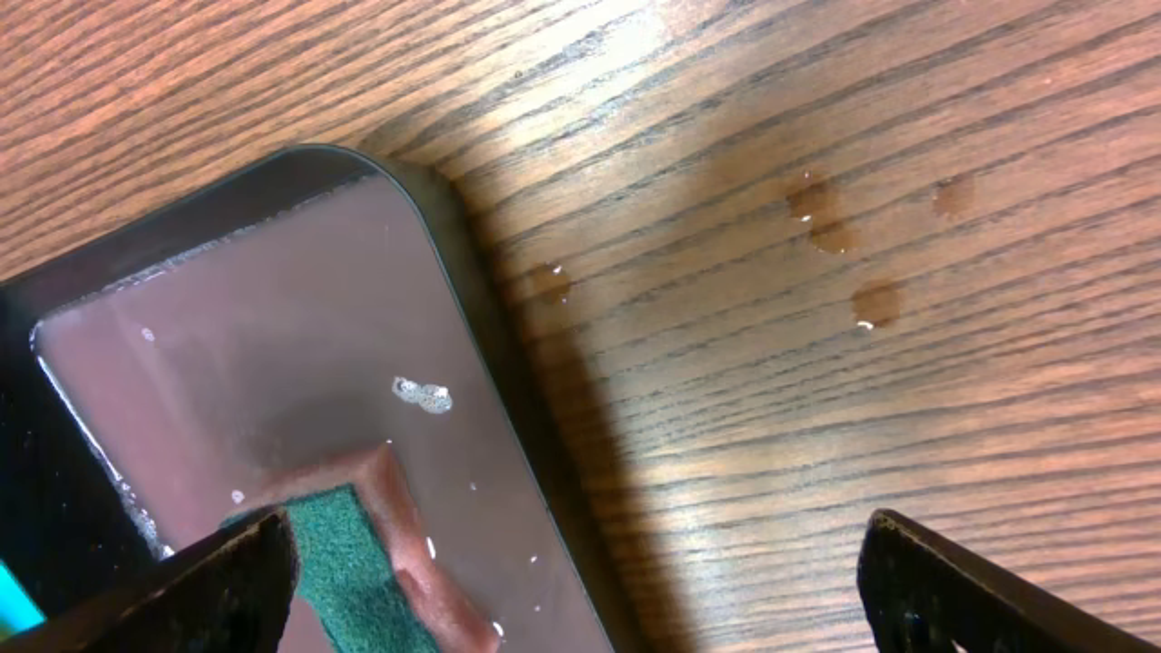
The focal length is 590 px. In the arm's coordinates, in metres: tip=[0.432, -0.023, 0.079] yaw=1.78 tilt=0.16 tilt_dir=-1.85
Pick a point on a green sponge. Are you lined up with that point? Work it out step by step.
Green sponge: at (349, 588)
Going straight down, the gripper lands at: (618, 346)
Error right in the picture ≈ -0.091 m
Error up in the picture ≈ -0.092 m
Picture right, in the arm's axes = (cos(yaw), sin(yaw)) = (cos(1.78), sin(1.78)) = (-0.208, 0.978)
Picture up, in the arm's axes = (-sin(yaw), cos(yaw)) = (-0.978, -0.208)
Move = error right * picture right + error up * picture up = -0.091 * (-0.208, 0.978) + (-0.092) * (-0.978, -0.208) = (0.109, -0.070) m
Goal = tip + move = (0.432, -0.023) + (0.109, -0.070) = (0.541, -0.093) m
Distance to move = sqrt(0.109^2 + (-0.070)^2) = 0.130 m
Lined up (within 0.02 m)? 0.130 >= 0.02, so no
